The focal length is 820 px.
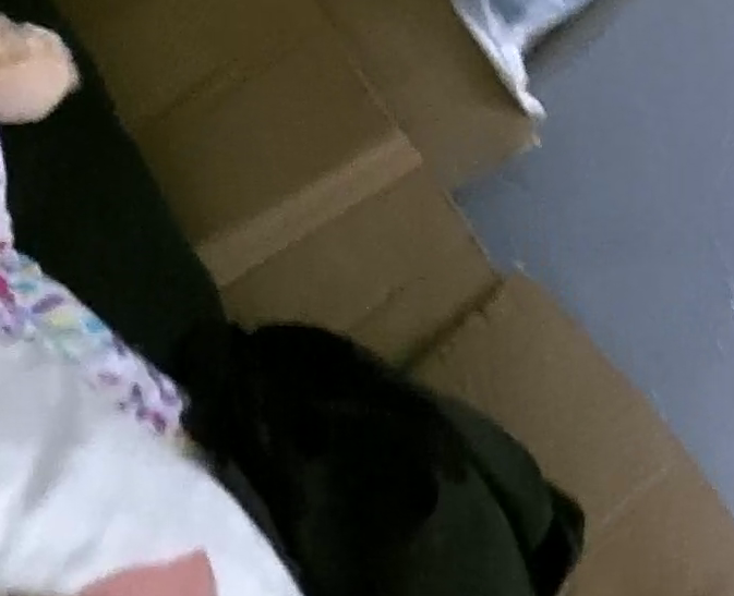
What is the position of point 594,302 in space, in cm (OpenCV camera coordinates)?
(15.4, -0.3, 53.5)

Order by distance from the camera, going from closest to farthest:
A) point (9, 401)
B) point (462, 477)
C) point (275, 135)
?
1. point (9, 401)
2. point (462, 477)
3. point (275, 135)

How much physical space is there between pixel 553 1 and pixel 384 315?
227 mm

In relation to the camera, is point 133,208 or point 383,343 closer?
point 133,208

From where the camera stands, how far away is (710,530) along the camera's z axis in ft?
1.718

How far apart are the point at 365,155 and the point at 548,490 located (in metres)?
0.226

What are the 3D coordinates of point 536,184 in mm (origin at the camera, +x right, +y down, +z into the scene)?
(113, -78, 527)

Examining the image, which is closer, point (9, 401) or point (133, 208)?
point (9, 401)

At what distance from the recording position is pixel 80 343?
0.389 meters

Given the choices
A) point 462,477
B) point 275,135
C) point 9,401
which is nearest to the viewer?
point 9,401

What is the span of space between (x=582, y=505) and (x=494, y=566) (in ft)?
0.450

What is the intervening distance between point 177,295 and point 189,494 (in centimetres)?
17.5

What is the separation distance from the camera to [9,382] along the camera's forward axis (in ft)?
0.906

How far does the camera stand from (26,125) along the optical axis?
0.421 meters

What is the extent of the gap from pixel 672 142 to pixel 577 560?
0.929 ft

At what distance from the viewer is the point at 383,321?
1.721 ft

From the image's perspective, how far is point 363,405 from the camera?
1.416ft

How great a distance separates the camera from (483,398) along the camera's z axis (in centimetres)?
52.5

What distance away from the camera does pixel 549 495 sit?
482 millimetres

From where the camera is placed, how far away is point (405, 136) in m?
0.471

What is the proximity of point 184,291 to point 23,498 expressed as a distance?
0.238 meters

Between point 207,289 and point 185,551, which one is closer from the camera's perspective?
point 185,551

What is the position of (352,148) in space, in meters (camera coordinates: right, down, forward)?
(-0.006, -0.088, 0.470)
